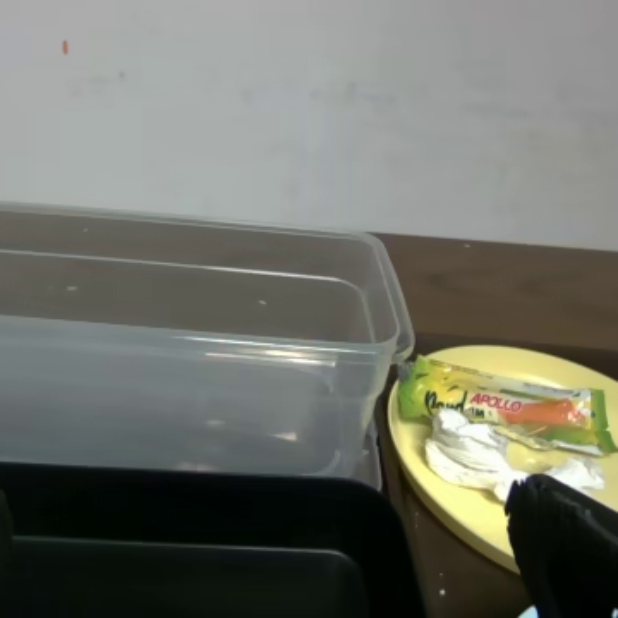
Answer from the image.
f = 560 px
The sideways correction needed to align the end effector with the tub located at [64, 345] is 9 centimeters left.
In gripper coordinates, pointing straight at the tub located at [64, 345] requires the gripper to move down.
